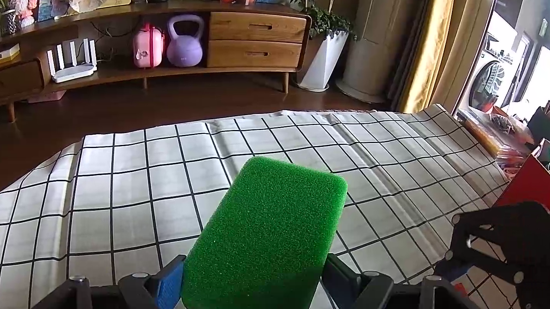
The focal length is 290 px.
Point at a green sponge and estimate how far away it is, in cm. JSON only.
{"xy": [253, 268], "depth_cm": 13.4}
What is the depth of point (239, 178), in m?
0.173
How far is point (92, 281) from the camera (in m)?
0.182
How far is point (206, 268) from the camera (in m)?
0.136
